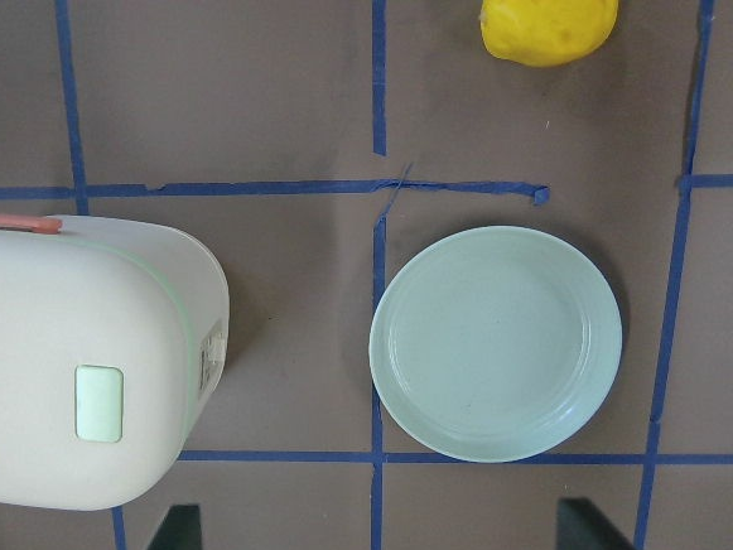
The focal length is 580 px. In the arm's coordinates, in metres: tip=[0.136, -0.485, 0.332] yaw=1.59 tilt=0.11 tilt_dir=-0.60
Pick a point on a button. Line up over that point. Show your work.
Button: pixel (97, 385)
Going straight down, the gripper lands at: (372, 298)
Gap right in the image ≈ -0.150 m
Gap up in the image ≈ -0.013 m
Image right, in the arm's axes = (cos(yaw), sin(yaw)) = (cos(1.59), sin(1.59)) = (-0.019, 1.000)
Image up, in the arm's axes = (-sin(yaw), cos(yaw)) = (-1.000, -0.019)
Move = gap right · image right + gap up · image up = -0.150 · (-0.019, 1.000) + (-0.013) · (-1.000, -0.019) = (0.016, -0.150) m
New position = tip + move = (0.136, -0.485) + (0.016, -0.150) = (0.152, -0.635) m
Length of the move = √(0.016² + (-0.150)²) = 0.151 m
Lined up to begin with (within 0.02 m)? 0.151 ≥ 0.02, so no
